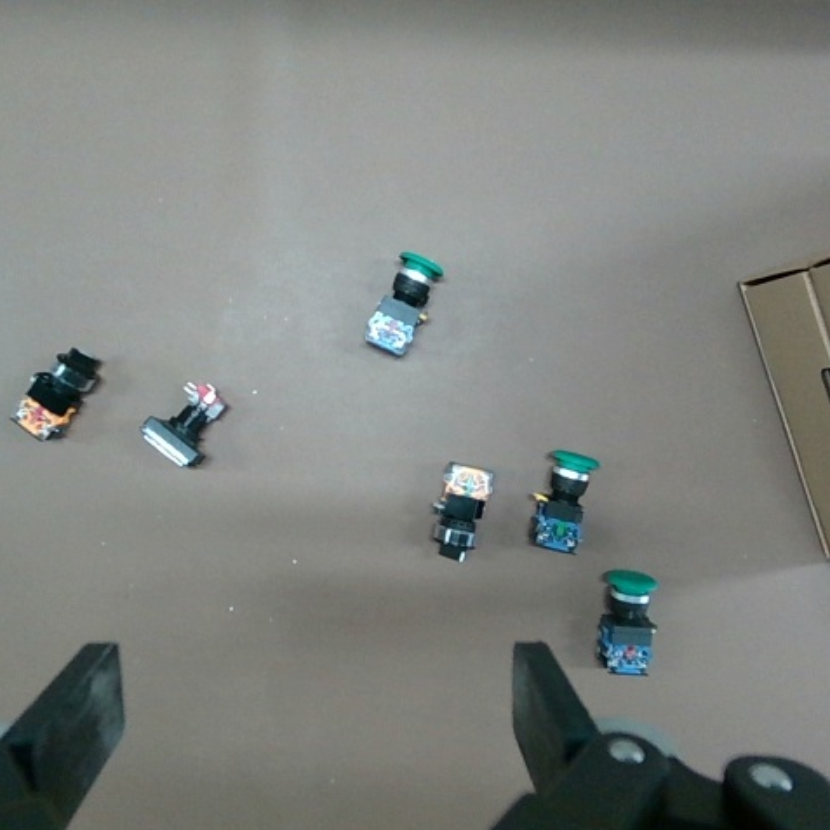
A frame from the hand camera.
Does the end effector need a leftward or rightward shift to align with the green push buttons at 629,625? right
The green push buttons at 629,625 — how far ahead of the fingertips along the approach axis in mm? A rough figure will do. 356
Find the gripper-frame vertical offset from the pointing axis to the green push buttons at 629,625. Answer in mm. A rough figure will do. down by 147
